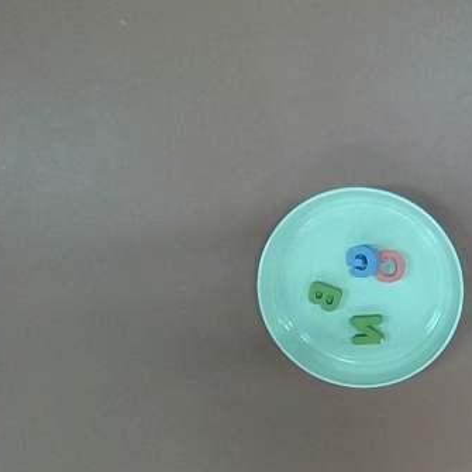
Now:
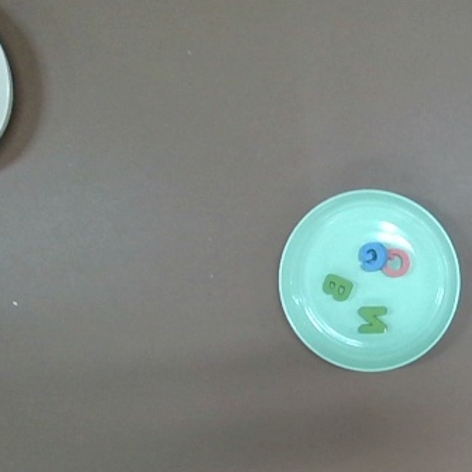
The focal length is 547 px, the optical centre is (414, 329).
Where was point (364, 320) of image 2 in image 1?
[357, 330]
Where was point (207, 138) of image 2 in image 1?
[159, 129]
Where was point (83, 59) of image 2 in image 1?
out of view
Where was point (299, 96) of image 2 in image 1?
[262, 72]
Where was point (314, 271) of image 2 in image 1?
[298, 278]
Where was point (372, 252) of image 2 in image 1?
[362, 257]
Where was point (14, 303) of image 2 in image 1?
out of view
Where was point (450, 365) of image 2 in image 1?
[455, 373]
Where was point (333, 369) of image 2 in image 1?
[327, 382]
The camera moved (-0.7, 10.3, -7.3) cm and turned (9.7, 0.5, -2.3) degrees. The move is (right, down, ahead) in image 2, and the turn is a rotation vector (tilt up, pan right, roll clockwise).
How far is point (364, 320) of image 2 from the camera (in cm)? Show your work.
Same point in image 1: (357, 330)
Lens distortion: small
Without the rotation = (357, 330) rotated by (-9.7, -0.5, 2.3) degrees = (349, 421)
Shift in y = 421 − 320 = 101 px
Pixels from centre = 421 − 329 = 92 px
Depth = (focal length × move down − pixels from centre × move ahead) / shift = (547 × 10.3 − 92 × (-7.3)) / 101 = (5634.1 − (-671.6)) / 101 = 6305.7 / 101 = 62.4 cm
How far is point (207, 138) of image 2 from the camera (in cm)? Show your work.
Same point in image 1: (159, 129)
Lens distortion: small
Without the rotation = (159, 129) rotated by (-9.7, -0.5, 2.3) degrees = (171, 219)
Shift in y = 219 − 138 = 81 px
Pixels from centre = 219 − 329 = -110 px
Depth = (focal length × move down − pixels from centre × move ahead) / shift = (547 × 10.3 − (-110) × (-7.3)) / 81 = (5634.1 − 803) / 81 = 4831.1 / 81 = 59.6 cm
